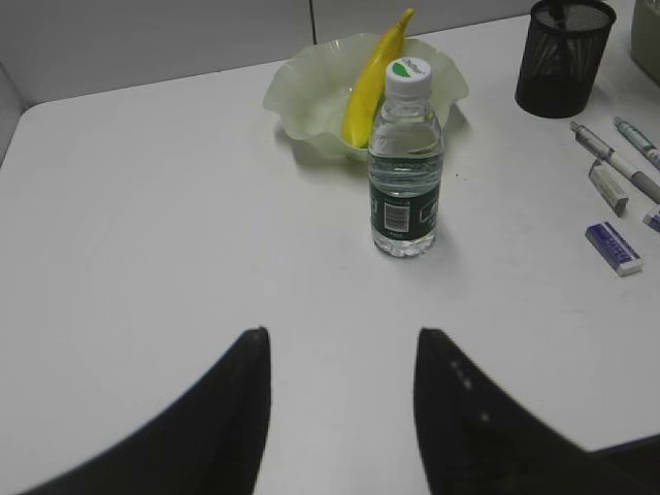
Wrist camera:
Q1. Suppose the eraser and a cup placed at the exact middle of the image trade positions. Which way does the eraser travel, left or right?
A1. Left.

Q2. Of the bottle at (404, 165) and the eraser, how many sit further right in the photo than the eraser: one or none?
A2. None.

Q3. Making a collage where they overlap and the real depth order is kept, which of the bottle at (404, 165) or the banana goes behind?
A3. The banana.

Q4. At the same distance, could all of the bottle at (404, 165) be captured in a frame sized to just contain the eraser?
A4. No.

Q5. Which would be harder to squeeze onto a nearly full shelf, the eraser or the bottle at (404, 165)?
A5. The bottle.

